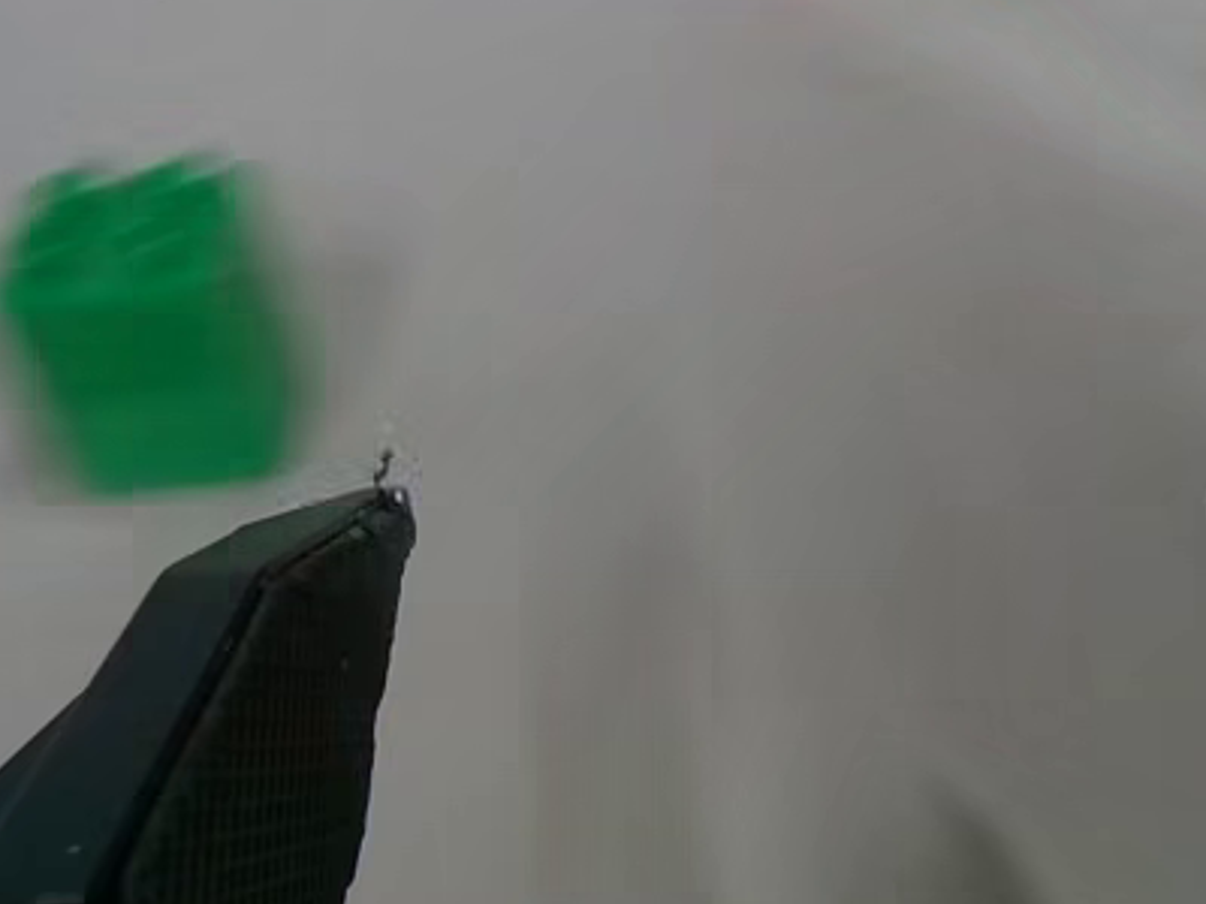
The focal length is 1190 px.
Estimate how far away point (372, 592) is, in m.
0.09
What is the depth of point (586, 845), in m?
0.14
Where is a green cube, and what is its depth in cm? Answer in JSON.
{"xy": [140, 299], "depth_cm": 16.3}
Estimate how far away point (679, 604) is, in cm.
16.8
